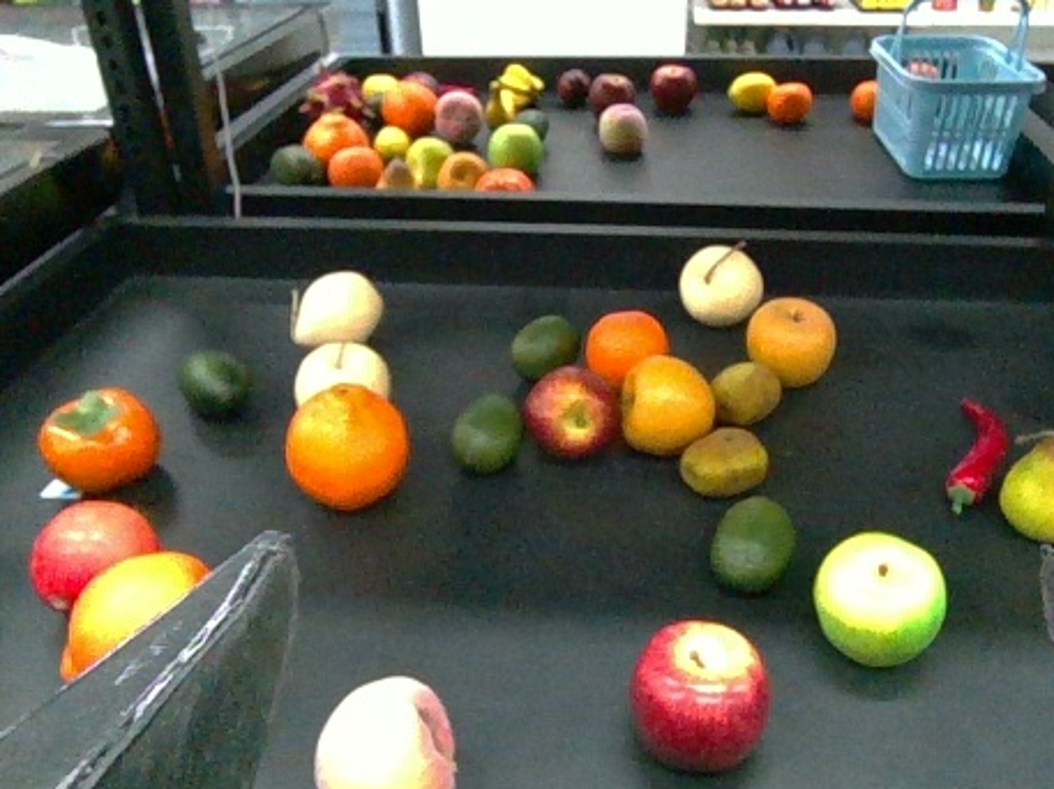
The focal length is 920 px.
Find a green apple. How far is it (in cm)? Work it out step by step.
Position in the image: (877, 584)
Edges: (818, 570), (938, 630)
Apparent size = sqrt((938 - 818)**2 + (630 - 570)**2) = 134 px
True size ~ 8.2 cm
Distance from the camera = focal length * true size / apparent size = 920 * 8.2 / 134 = 56.3 cm
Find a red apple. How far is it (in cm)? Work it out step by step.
Position in the image: (697, 688)
Edges: (699, 621), (699, 771)
Apparent size = 771 - 621 = 150 px
True size ~ 8.2 cm
Distance from the camera = focal length * true size / apparent size = 920 * 8.2 / 150 = 50.3 cm
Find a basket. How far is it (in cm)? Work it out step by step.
Position in the image: (949, 116)
Edges: (879, 85), (1043, 85)
Apparent size = 1043 - 879 = 164 px
True size ~ 24.3 cm
Distance from the camera = focal length * true size / apparent size = 920 * 24.3 / 164 = 136.3 cm
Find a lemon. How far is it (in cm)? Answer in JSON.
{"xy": [750, 88], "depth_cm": 170.1}
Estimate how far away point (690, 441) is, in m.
0.781
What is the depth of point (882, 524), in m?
0.720
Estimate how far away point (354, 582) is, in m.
0.674
